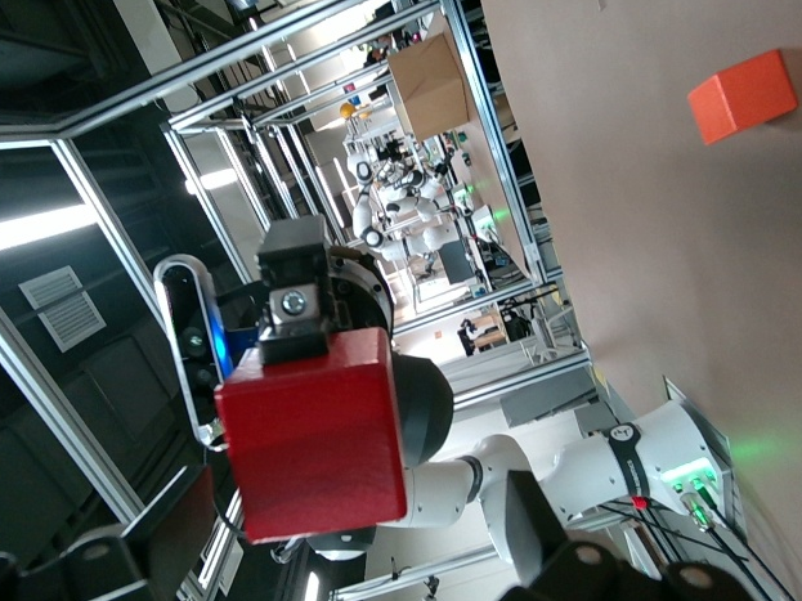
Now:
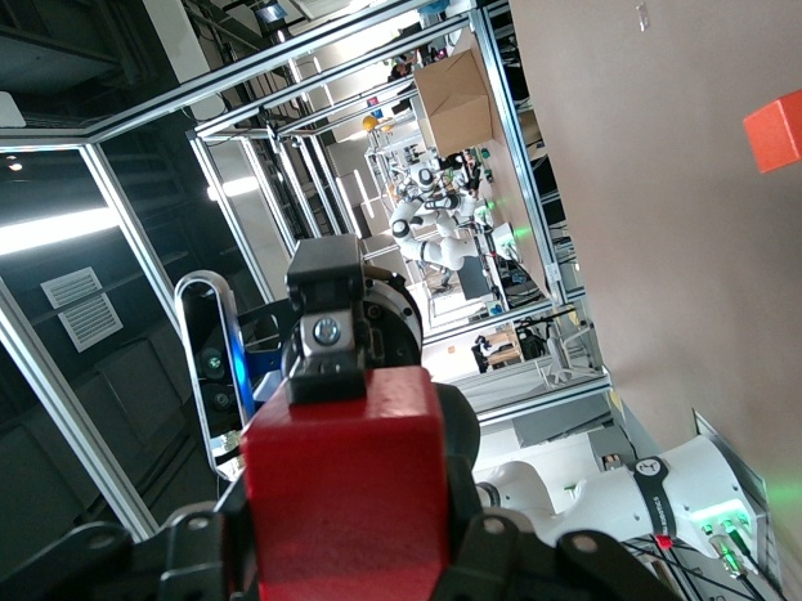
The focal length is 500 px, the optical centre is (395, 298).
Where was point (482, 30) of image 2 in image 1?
[453, 13]
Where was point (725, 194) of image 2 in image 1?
[681, 168]
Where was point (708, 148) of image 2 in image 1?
[664, 124]
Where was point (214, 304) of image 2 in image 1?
[193, 287]
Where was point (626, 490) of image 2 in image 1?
[601, 456]
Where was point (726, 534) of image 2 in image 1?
[695, 491]
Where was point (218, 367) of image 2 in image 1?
[199, 345]
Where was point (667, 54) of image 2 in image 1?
[623, 34]
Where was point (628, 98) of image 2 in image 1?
[591, 78]
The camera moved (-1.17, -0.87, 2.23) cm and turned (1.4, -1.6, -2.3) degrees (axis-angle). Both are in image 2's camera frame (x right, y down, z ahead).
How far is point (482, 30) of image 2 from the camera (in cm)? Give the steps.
In image 1: (453, 13)
Lens distortion: small
Without the rotation = (453, 13) rotated by (-1.4, 1.6, 2.3) degrees = (477, 31)
Shift in x = 477 − 482 = -5 px, too small to triangulate
Estimated depth ≈ 179.9 cm
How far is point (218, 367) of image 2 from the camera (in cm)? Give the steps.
In image 1: (199, 345)
Lens distortion: small
Without the rotation = (199, 345) rotated by (-1.4, 1.6, 2.3) degrees = (213, 349)
Shift in y = 349 − 367 = -18 px
Pixels from centre = 349 − 298 = 51 px
Depth = (focal length × move down − pixels from centre × move ahead) ÷ shift = (500 × (-0.87) − 51 × 2.23) ÷ (-18) = (-435 − 113.73) ÷ (-18) = -548.73 ÷ (-18) = 30.5 cm
